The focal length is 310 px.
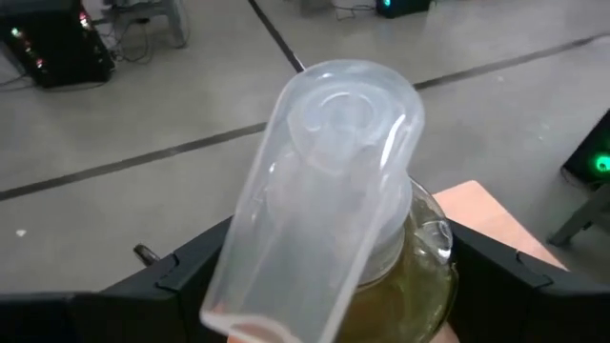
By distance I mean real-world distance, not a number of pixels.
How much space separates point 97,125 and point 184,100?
1.727ft

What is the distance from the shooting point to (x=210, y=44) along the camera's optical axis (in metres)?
2.58

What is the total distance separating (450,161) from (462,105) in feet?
1.74

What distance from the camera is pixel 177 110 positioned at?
194.5 cm

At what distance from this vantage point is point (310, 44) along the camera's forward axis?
2.50m

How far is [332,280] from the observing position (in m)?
0.07

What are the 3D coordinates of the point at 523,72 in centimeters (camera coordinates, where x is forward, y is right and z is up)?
(211.3, 146.3, 68.3)

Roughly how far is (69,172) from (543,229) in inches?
88.86

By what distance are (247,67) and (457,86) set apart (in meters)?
1.48

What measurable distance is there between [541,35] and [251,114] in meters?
2.39

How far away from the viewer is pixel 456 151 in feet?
5.20

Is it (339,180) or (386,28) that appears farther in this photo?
(386,28)

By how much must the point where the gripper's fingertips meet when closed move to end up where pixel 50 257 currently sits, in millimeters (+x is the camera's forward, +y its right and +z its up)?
(1148, -1085, -336)

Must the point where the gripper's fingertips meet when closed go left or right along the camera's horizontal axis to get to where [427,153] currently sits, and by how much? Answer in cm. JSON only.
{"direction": "right", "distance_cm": 58.3}

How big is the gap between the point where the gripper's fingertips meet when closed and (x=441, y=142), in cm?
168.5

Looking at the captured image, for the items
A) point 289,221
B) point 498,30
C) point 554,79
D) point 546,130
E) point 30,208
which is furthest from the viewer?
point 498,30

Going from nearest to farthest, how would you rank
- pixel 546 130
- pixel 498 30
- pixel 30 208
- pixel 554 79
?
pixel 30 208, pixel 546 130, pixel 554 79, pixel 498 30

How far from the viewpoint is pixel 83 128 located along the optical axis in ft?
6.07

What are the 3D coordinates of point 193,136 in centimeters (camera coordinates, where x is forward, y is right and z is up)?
(175.5, -67.2, 19.9)

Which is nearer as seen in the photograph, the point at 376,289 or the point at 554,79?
the point at 376,289

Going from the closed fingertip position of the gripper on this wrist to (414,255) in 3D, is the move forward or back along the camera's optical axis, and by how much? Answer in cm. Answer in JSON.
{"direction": "back", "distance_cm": 2.8}

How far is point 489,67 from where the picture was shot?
218.2 cm

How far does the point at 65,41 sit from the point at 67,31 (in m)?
0.07

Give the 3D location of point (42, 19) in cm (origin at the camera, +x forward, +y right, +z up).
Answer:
(215.2, -189.7, 107.0)

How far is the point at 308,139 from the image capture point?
0.250 ft

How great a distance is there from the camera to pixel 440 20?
2739 mm

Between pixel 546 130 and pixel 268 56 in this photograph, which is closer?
pixel 546 130
